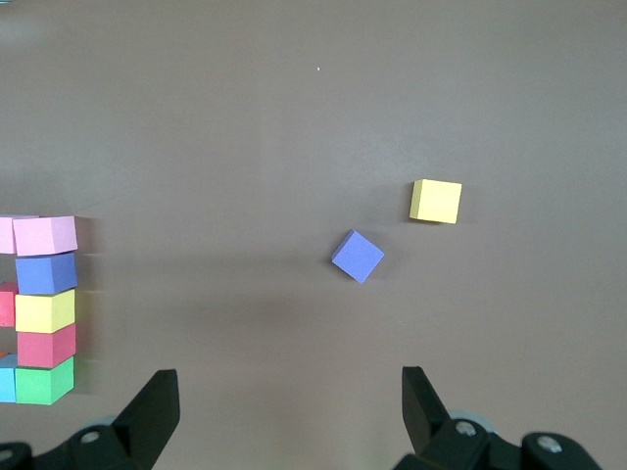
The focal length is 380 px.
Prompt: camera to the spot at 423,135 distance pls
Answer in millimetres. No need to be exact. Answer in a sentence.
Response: The photo places the spot at 423,135 at a depth of 631 millimetres.

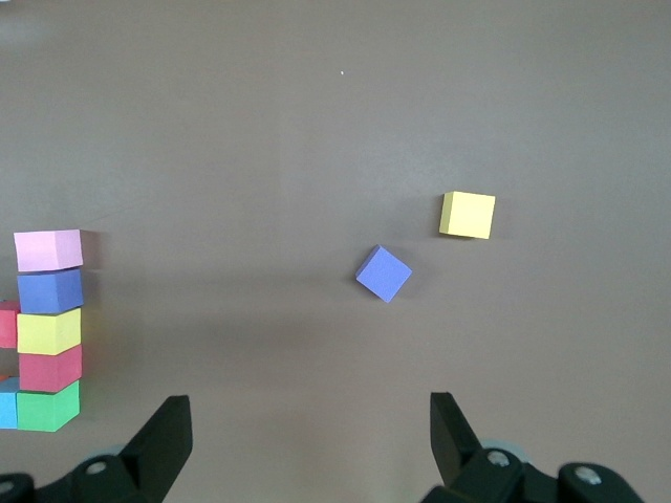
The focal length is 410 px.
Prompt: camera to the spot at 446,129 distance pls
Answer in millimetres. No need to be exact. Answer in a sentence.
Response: The photo places the spot at 446,129 at a depth of 628 millimetres.

